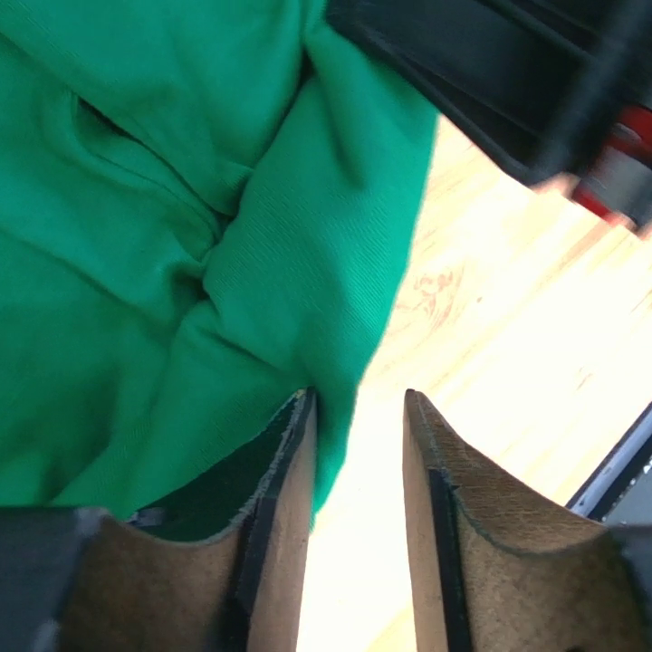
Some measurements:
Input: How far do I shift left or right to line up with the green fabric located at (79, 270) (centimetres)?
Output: left: 7.2
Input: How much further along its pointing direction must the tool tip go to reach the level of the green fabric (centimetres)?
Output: 2.6
